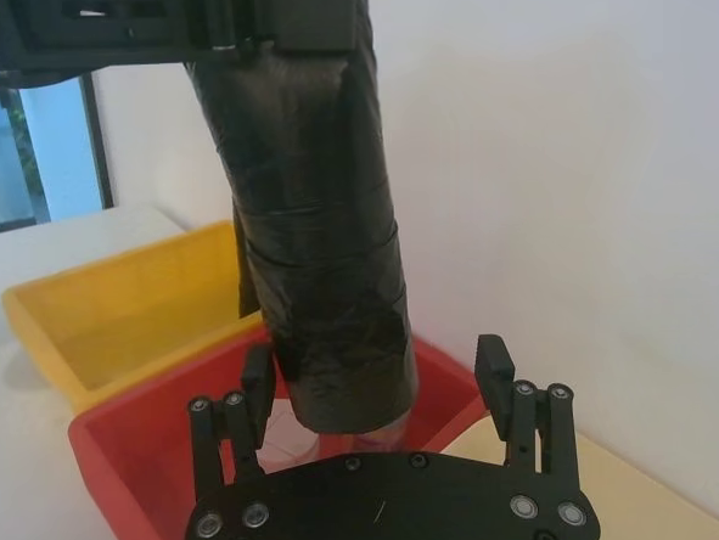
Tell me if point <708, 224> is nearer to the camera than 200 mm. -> no
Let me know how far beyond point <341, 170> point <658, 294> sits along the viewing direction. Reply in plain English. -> Something like 139 mm.
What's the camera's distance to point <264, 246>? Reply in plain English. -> Estimated at 140 mm.
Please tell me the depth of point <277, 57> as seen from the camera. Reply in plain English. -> It's about 110 mm away.
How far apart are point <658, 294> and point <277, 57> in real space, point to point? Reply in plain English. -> It comes to 251 mm.
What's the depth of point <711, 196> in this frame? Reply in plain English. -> That's 234 mm.
